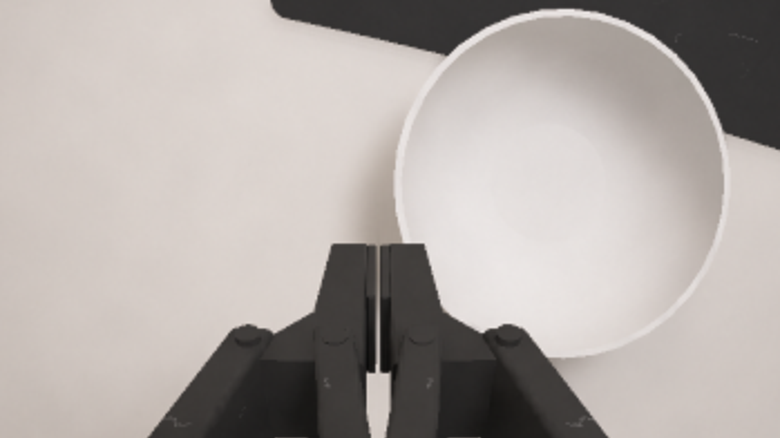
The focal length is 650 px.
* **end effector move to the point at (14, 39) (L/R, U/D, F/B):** Left: 216mm, up: 5mm and forward: 219mm
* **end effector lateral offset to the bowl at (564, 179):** Right: 91mm
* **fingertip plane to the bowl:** 154mm
